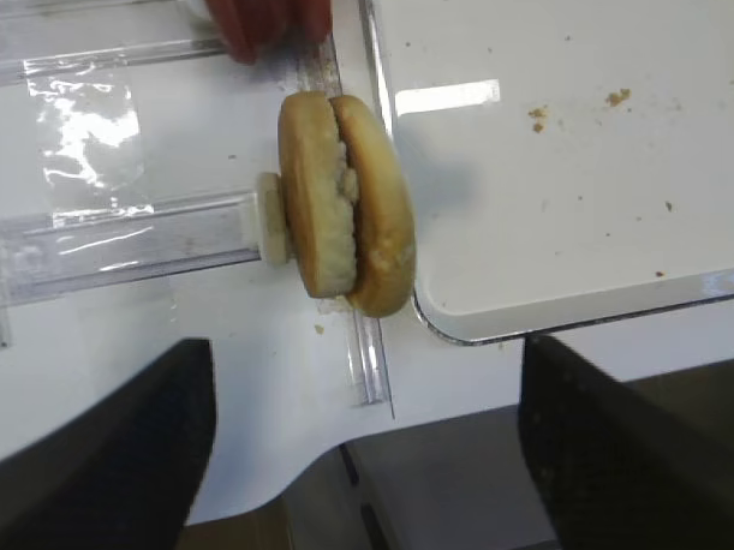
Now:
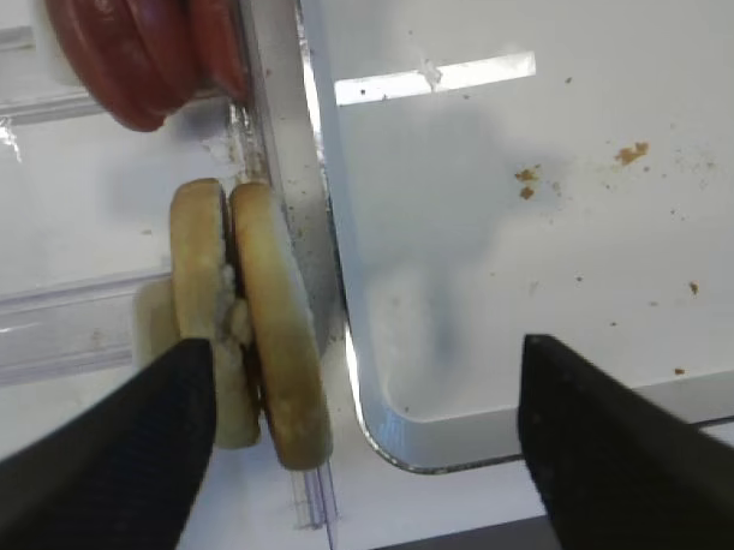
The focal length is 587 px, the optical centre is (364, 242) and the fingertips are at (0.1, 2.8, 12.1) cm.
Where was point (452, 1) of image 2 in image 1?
out of view
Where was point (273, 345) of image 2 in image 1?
[381, 194]
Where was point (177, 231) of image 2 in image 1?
[300, 116]
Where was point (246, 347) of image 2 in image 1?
[354, 203]
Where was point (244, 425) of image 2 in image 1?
[351, 265]
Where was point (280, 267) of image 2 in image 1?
[384, 141]
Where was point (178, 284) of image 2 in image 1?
[307, 152]
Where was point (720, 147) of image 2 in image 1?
[684, 93]
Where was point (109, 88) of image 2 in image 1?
[235, 19]
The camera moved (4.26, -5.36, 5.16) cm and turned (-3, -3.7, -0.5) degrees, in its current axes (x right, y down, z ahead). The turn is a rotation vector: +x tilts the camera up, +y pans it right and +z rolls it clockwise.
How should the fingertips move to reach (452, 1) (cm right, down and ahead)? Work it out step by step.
In image 1: out of view, so can't triangulate
Depth ≈ 23.6 cm
Right of the camera = (x − centre x) × depth / focal length = (452 − 364) × 23.6 / 587 = 3.5 cm
Down from the camera = (y − centre y) × depth / focal length = (1 − 242) × 23.6 / 587 = -9.7 cm
Offset = (right, down, depth) − fingertips = (3.5, -9.7, 23.6) − (0.1, 2.8, 12.1) = (3.4, -12.5, 11.5) cm
Would closing now pinch that exact spot? no
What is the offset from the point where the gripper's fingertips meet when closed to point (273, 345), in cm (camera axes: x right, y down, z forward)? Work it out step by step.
In image 1: (381, 194)
Lens distortion: small
With the camera's turn undone = (381, 194) rotated by (3, 3.7, 0.5) degrees = (420, 163)
Disparity in y = 163 − 345 = -182 px
Pixels from centre = 163 − 242 = -79 px
Depth = (focal length × move down − pixels from centre × move ahead) / disparity = (587 × (-5.36) − (-79) × 5.16) / (-182) = (-3146.32 − (-407.64)) / (-182) = -2738.68 / (-182) = 15.0 cm
Right of the camera = (x − centre x) × depth / focal length = (273 − 364) × 15.0 / 587 = -2.3 cm
Down from the camera = (y − centre y) × depth / focal length = (345 − 242) × 15.0 / 587 = 2.6 cm
Offset = (right, down, depth) − fingertips = (-2.3, 2.6, 15.0) − (0.1, 2.8, 12.1) = (-2.4, -0.2, 2.9) cm
Would closing now pinch that exact spot? no
